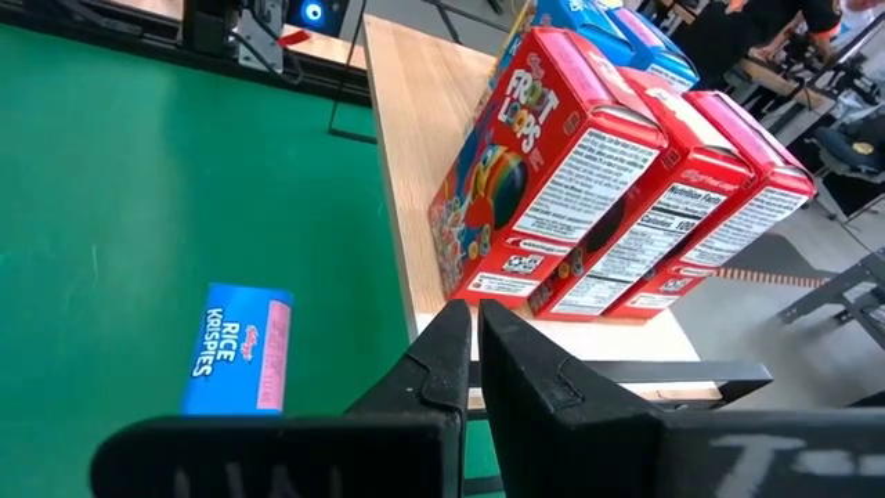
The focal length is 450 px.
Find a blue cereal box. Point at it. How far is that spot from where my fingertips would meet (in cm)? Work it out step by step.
Where the fingertips would meet: at (481, 325), depth ~ 10.9 cm
Blue cereal box: at (238, 365), depth ~ 19.5 cm
Forward = object depth - fingertip depth = 19.5 - 10.9 = 8.6 cm
Right of the fingertips ~ -9.7 cm
Down from the fingertips ~ 3.2 cm
Total distance = sqrt(forward**2 + right**2 + down**2) = sqrt(8.6**2 + (-9.7)**2 + 3.2**2) = 13.4 cm
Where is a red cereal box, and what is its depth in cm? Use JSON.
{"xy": [699, 173], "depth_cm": 18.6}
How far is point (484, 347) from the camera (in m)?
0.094
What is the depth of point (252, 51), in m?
0.529
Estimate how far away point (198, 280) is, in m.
0.350
